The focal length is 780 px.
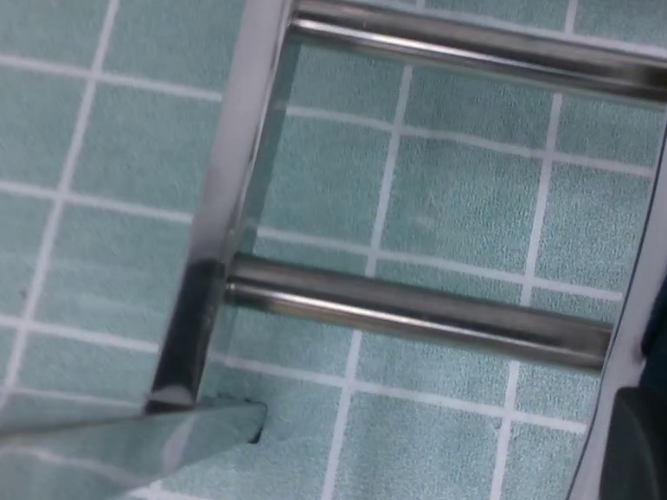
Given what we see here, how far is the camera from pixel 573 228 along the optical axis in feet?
0.779

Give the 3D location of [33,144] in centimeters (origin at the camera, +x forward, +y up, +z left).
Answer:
(24.8, 3.3, 9.3)

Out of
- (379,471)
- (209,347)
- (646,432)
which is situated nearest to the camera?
(646,432)

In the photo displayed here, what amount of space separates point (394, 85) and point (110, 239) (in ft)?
0.329

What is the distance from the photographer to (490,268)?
0.236 metres

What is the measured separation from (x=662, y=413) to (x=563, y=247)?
0.459 feet

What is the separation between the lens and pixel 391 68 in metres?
0.249

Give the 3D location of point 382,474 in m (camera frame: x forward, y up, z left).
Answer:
(0.226, -0.065, -0.014)

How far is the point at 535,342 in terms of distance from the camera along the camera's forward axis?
0.153 meters

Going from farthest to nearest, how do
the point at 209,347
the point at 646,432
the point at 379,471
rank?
the point at 379,471, the point at 209,347, the point at 646,432

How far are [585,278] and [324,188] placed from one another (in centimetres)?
8.4

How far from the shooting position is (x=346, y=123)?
0.246 m

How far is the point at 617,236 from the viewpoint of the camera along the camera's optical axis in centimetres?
23.7

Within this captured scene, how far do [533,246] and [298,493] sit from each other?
0.332ft

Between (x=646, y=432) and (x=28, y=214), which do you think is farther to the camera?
(x=28, y=214)

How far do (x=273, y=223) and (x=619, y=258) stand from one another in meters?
0.107

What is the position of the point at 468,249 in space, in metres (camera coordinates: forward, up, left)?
(0.237, 0.000, -0.041)

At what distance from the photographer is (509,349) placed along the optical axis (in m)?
0.155

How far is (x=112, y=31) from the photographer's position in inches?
10.03

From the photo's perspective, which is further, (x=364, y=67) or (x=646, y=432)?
(x=364, y=67)

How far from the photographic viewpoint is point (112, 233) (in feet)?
0.794

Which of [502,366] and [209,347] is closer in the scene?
[209,347]

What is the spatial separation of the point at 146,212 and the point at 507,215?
4.36 inches
